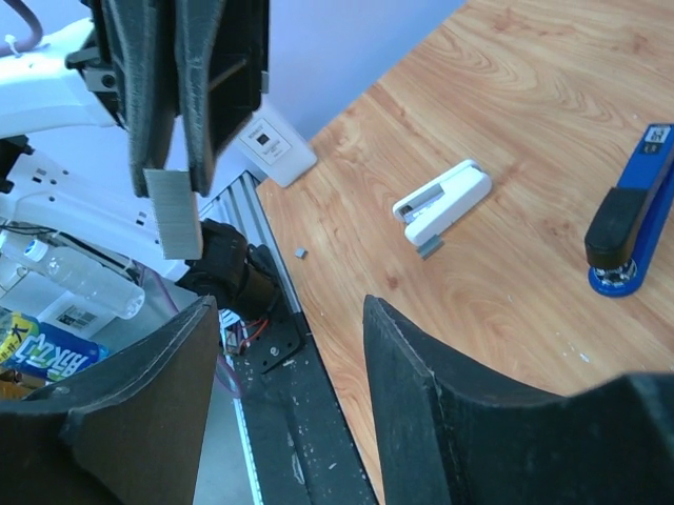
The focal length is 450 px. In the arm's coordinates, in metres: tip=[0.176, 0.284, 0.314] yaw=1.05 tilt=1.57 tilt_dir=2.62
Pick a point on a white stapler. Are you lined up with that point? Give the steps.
White stapler: pixel (444, 199)
Going straight down, the gripper lands at: (529, 480)
Gap right in the image ≈ 0.007 m, after correcting for the viewing angle (in raw pixels, the point is left of the landing spot)
Gap up in the image ≈ 0.269 m
Image right, in the arm's axes = (cos(yaw), sin(yaw)) = (cos(1.05), sin(1.05)) = (0.498, 0.867)
Image up, in the arm's axes = (-sin(yaw), cos(yaw)) = (-0.867, 0.498)
Move = gap right × image right + gap up × image up = 0.007 × (0.498, 0.867) + 0.269 × (-0.867, 0.498) = (-0.230, 0.140) m
Goal = tip + move = (0.176, 0.284) + (-0.230, 0.140) = (-0.054, 0.424) m
Length of the move = √((-0.230)² + 0.140²) = 0.269 m
Lined up (within 0.02 m)? 0.269 ≥ 0.02, so no
